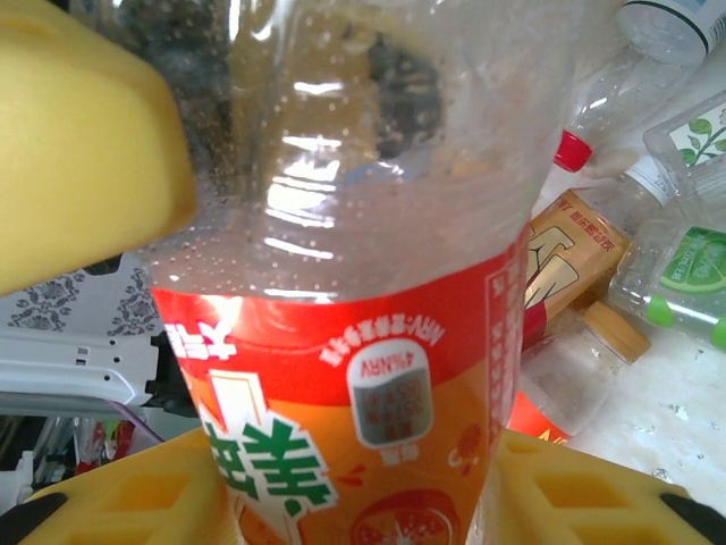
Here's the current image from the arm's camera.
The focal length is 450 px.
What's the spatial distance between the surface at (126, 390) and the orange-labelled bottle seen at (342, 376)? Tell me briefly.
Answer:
Roughly 17.5 inches.
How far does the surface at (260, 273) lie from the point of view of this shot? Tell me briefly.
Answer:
Estimated at 2.1 inches.
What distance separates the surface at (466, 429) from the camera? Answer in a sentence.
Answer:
The camera is 2.6 inches from the surface at (466, 429).
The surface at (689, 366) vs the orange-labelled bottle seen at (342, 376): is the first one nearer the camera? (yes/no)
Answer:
no
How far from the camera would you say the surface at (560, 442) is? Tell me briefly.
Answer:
Depth: 10.6 inches.
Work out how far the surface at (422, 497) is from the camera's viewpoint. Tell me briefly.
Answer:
Close to 2.6 inches.
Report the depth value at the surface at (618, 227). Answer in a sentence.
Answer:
Its depth is about 10.3 inches.
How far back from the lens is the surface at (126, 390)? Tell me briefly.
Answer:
16.8 inches, roughly.
